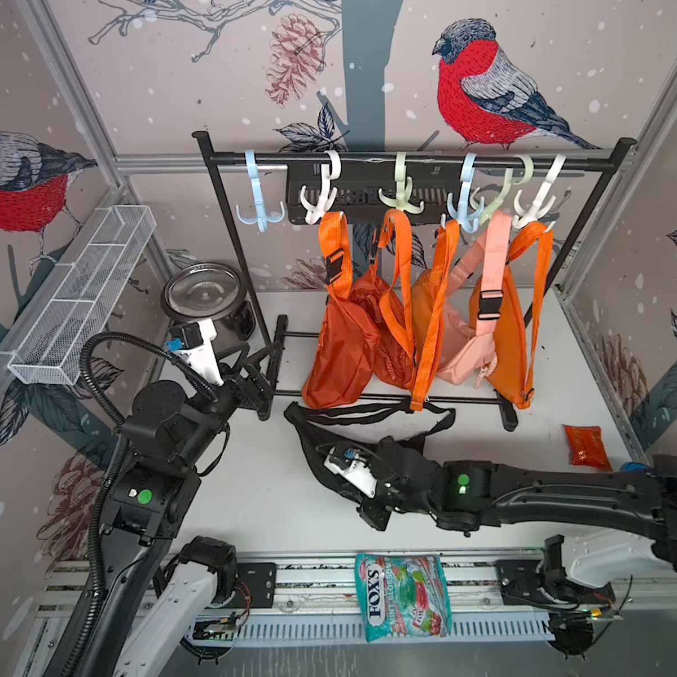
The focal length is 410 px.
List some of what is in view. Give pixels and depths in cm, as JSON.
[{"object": "bright orange sling bag", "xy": [515, 337], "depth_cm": 89.5}, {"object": "pink sling bag", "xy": [469, 357], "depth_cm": 85.7}]
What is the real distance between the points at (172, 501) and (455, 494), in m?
0.35
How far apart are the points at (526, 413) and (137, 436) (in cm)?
84.0
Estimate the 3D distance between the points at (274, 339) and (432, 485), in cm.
65.3
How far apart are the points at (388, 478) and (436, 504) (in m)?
0.08
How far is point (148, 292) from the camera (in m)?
1.14
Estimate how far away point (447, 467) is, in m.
0.60
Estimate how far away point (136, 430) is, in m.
0.43
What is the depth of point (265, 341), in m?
0.99
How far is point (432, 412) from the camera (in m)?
0.97
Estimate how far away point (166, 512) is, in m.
0.45
